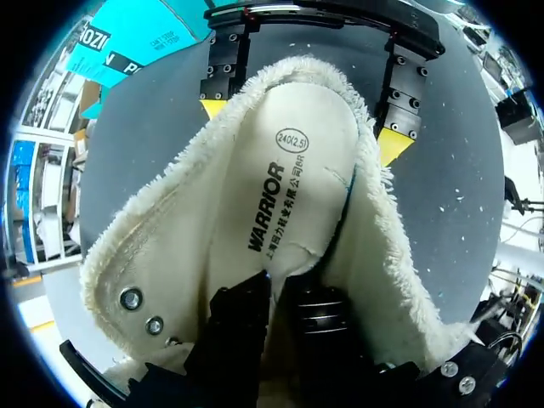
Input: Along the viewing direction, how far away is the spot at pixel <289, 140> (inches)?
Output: ~3.2 inches
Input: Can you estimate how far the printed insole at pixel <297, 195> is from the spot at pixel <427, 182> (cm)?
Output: ~9.8 centimeters
